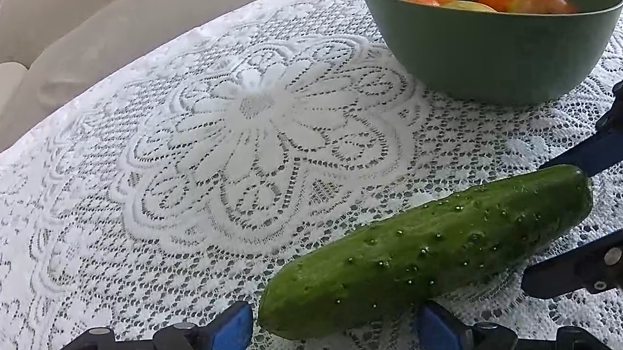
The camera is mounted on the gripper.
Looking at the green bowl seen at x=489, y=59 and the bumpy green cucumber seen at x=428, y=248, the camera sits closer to the bumpy green cucumber.
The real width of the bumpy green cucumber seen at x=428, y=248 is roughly 0.038 metres.
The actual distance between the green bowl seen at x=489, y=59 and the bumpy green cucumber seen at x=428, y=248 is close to 0.119 metres.
